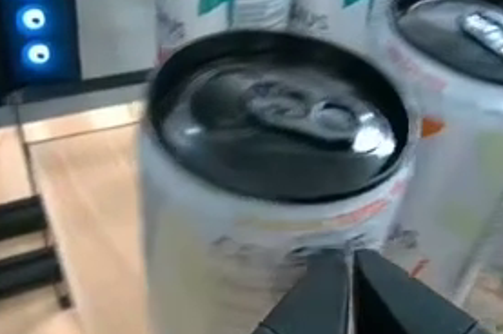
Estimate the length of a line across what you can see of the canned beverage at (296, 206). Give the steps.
True size ≈ 5.1 cm
Endpoints: (144, 215), (398, 201)
Size in pixels = √((398 - 144)² + (215 - 201)²) = 254 px
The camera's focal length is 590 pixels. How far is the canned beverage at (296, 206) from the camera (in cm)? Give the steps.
Distance = focal length × true size / size in pixels = 590 × 5.1 / 254 = 11.8 cm
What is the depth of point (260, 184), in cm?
10.6
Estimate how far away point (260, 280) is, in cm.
11.4
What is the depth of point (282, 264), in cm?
11.2
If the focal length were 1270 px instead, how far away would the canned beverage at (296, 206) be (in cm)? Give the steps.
Distance = focal length × true size / size in pixels = 1270 × 5.1 / 254 = 25.5 cm
